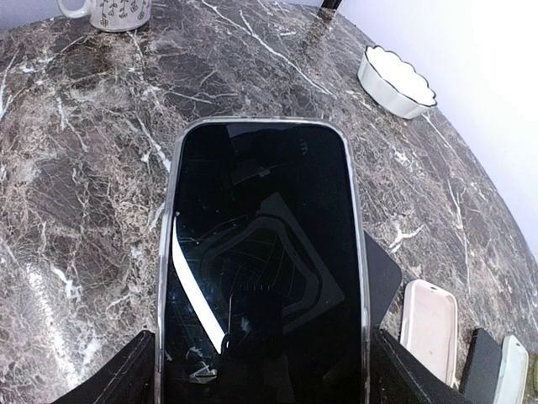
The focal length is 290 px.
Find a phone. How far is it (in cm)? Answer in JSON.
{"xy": [264, 303], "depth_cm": 9.0}
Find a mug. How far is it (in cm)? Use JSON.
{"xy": [113, 16], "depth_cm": 26.8}
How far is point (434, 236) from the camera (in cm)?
28.8
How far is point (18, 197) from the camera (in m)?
0.168
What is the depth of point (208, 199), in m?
0.105
